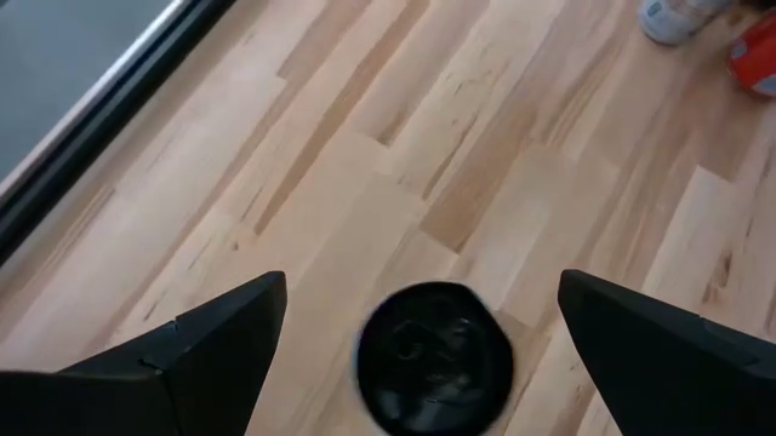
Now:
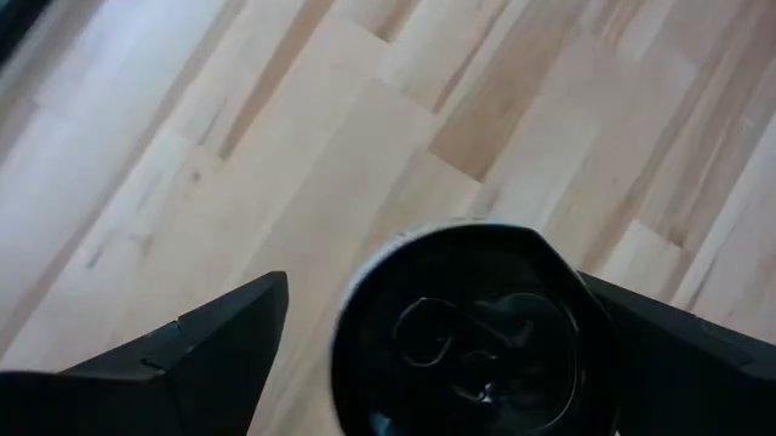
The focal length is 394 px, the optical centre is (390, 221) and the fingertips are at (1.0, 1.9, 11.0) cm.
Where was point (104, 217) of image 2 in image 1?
[159, 279]
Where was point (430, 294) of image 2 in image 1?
[412, 319]
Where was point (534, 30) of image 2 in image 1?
[496, 139]
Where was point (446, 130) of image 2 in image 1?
[432, 212]
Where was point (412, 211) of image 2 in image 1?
[406, 275]
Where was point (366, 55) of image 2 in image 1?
[371, 156]
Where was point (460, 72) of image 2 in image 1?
[441, 169]
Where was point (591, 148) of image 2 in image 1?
[543, 228]
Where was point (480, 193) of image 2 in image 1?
[458, 262]
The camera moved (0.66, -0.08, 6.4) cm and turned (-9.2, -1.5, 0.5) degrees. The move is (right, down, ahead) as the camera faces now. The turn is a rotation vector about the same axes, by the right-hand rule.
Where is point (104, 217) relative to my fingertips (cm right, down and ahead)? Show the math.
Same point in image 1: (159, 279)
Lens distortion: small
With the camera's turn undone = (159, 279) rotated by (9.2, 1.5, -0.5) degrees = (175, 217)
Shift in x = 175 - 104 = 71 px
Pixels from centre = 175 - 390 = -215 px
Depth = (focal length · move right - pixels from centre · move ahead) / shift = (394 · 0.66 - (-215) · 6.4) / 71 = (260.04 - (-1376)) / 71 = 1636.04 / 71 = 23.0 cm
Right of the camera ≈ -16.9 cm
Down from the camera ≈ -0.2 cm
Offset = (right, down, depth) - fingertips = (-16.9, -0.2, 23.0) - (1.0, 1.9, 11.0) = (-17.9, -2.1, 12.0) cm
Between the fingers? no
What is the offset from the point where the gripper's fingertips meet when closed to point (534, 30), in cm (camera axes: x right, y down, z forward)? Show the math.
Same point in image 1: (496, 139)
Lens distortion: small
With the camera's turn undone = (496, 139) rotated by (9.2, 1.5, -0.5) degrees = (512, 68)
Shift in y = 68 - 30 = 38 px
Pixels from centre = 68 - 221 = -153 px
Depth = (focal length · move down - pixels from centre · move ahead) / shift = (394 · (-0.08) - (-153) · 6.4) / 38 = (-31.52 - (-979.2)) / 38 = 947.68 / 38 = 24.9 cm
Right of the camera ≈ 9.2 cm
Down from the camera ≈ -12.2 cm
Offset = (right, down, depth) - fingertips = (9.2, -12.2, 24.9) - (1.0, 1.9, 11.0) = (8.2, -14.1, 13.9) cm
Between the fingers? no
